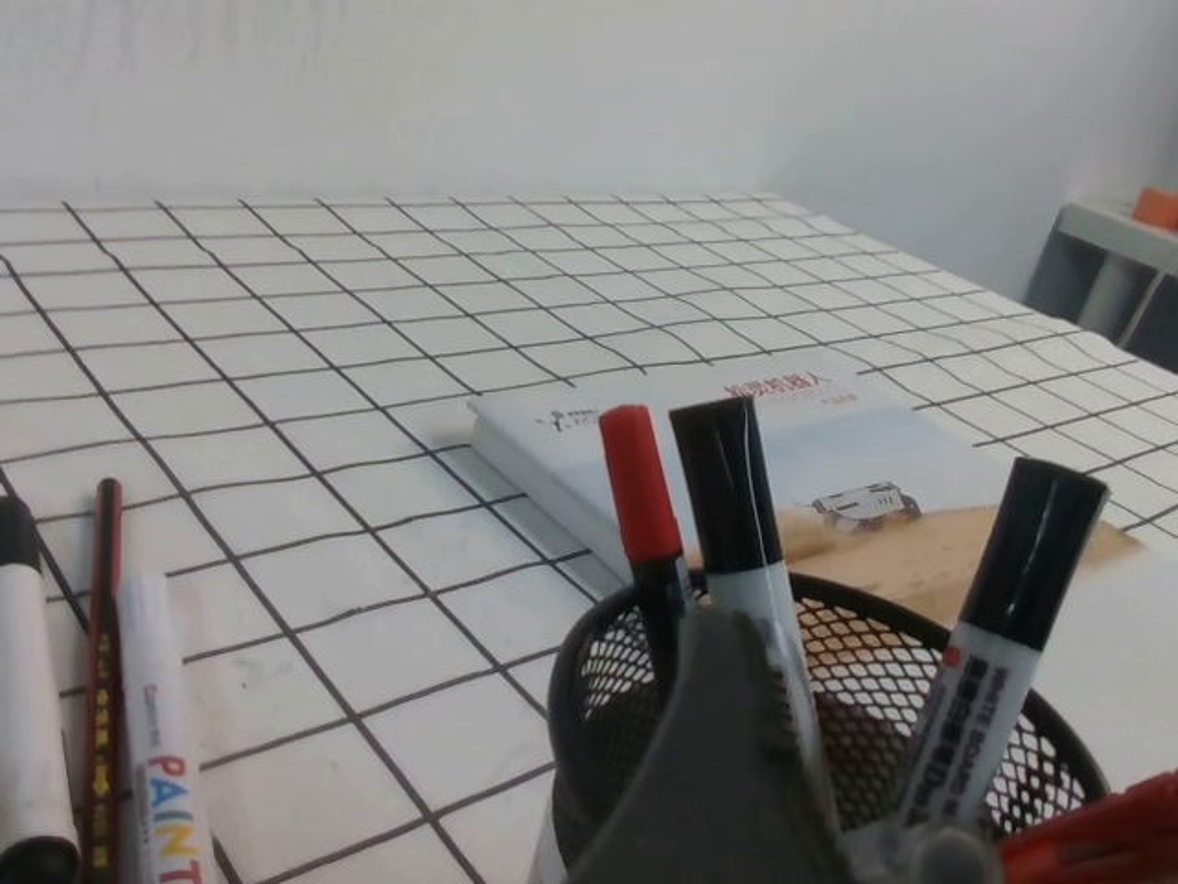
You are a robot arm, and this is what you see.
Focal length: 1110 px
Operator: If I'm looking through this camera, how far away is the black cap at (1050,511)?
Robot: Roughly 184 millimeters
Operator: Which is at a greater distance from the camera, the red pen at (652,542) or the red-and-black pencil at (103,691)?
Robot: The red-and-black pencil
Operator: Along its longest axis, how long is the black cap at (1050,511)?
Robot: Roughly 29 millimeters
